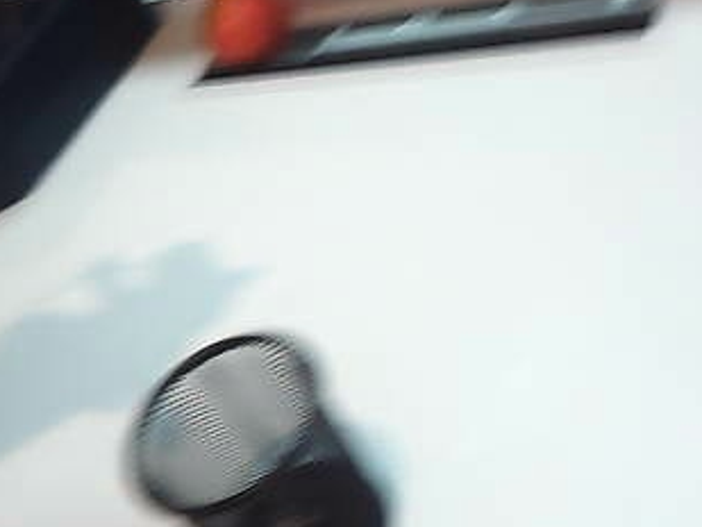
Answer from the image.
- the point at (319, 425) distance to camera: 42.1 centimeters
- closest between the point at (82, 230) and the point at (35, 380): the point at (35, 380)
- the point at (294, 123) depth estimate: 74.7 centimeters
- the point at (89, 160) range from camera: 83.3 centimeters
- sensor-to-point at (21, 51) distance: 81.7 centimeters
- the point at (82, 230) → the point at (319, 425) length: 40.1 centimeters
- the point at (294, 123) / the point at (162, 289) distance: 16.2 centimeters
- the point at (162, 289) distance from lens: 67.5 centimeters
